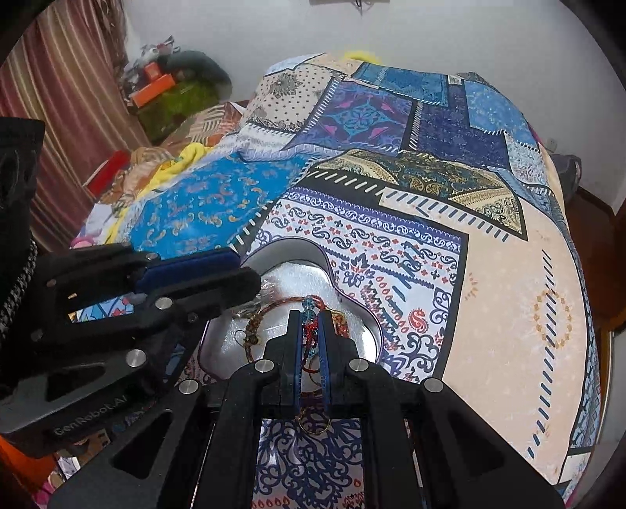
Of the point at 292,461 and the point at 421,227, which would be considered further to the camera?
the point at 421,227

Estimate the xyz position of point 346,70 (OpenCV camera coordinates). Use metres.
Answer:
(0.108, -0.494, 0.487)

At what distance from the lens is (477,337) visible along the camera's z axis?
0.130m

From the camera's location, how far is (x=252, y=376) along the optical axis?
2.85 inches

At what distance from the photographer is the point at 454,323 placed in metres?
0.139

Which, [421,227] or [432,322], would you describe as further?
[421,227]

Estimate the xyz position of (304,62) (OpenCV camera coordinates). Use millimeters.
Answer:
(-2, -520, 485)

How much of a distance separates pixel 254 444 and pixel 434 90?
0.714 m

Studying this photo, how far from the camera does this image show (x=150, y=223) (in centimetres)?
25.6

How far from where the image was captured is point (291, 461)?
0.334 feet

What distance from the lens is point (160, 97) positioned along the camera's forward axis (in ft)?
3.405

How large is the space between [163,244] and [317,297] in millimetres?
179

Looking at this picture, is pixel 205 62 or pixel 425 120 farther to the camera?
pixel 205 62

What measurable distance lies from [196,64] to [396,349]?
173.7 centimetres

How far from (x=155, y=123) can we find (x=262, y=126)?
1.397 m

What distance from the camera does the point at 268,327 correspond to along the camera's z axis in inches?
5.34

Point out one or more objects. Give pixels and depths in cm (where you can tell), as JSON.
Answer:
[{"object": "tin", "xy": [367, 336], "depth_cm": 12.9}, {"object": "beaded earring", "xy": [310, 313]}]

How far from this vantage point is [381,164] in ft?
0.780
